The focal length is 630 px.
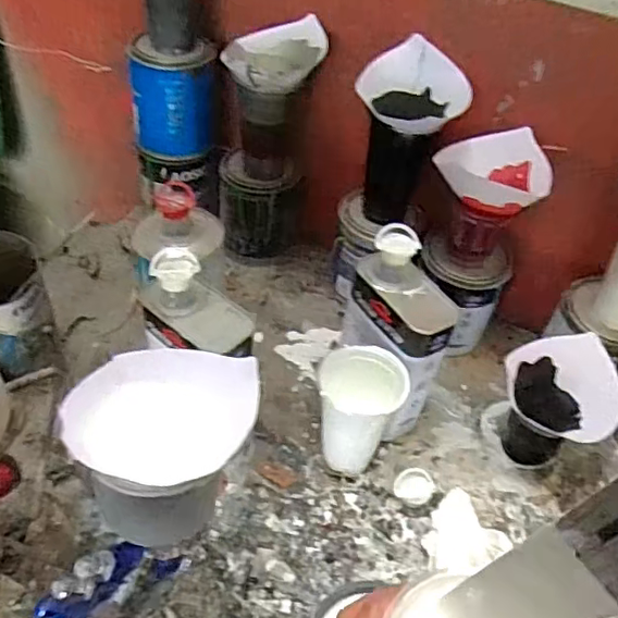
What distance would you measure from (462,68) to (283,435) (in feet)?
1.461

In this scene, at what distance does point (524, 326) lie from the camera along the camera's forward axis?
0.806 meters

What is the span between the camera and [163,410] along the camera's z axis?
40.6 cm

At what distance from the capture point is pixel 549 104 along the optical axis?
65.5cm

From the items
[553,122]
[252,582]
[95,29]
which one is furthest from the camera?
[95,29]

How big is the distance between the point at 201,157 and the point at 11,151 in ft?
1.669

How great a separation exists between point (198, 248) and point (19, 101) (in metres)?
0.625

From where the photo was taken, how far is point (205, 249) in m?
0.678

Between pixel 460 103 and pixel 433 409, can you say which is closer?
pixel 460 103

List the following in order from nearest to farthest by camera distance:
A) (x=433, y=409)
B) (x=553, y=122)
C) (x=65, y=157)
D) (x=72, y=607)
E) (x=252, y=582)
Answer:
(x=72, y=607) → (x=252, y=582) → (x=553, y=122) → (x=433, y=409) → (x=65, y=157)

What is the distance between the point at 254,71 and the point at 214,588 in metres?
0.515

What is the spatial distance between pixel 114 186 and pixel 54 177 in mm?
153

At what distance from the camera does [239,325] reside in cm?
58.3

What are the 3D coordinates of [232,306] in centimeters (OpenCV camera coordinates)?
(-7.2, -0.3, 59.4)

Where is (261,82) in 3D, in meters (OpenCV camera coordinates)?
(-0.050, -0.239, 0.665)

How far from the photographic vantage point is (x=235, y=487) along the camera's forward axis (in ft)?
2.166

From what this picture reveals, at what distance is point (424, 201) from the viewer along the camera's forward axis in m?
0.763

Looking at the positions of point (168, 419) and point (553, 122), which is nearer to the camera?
point (168, 419)

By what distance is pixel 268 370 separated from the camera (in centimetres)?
76.6

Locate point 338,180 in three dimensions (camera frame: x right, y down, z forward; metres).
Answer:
(0.042, -0.181, 0.886)

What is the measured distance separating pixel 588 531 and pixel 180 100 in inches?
27.87

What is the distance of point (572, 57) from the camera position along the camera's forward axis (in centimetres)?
62.2

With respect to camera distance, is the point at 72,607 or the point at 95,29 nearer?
the point at 72,607
